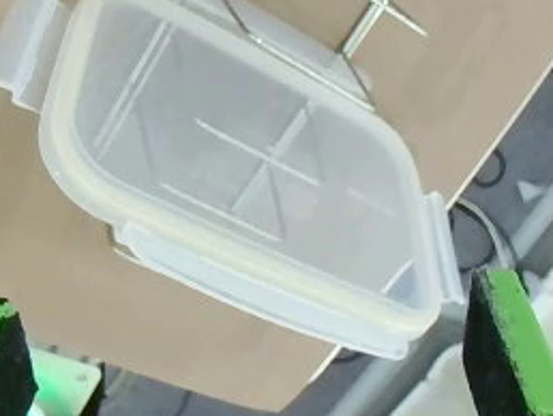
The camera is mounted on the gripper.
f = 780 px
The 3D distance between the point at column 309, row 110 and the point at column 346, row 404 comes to 1477 mm.
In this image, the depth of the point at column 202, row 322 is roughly 479 mm.
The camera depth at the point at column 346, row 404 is 1770 mm.
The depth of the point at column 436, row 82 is 429 mm.
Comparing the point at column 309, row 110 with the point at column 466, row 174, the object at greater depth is the point at column 466, row 174.
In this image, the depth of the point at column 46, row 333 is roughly 462 mm.
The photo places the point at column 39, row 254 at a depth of 432 mm.
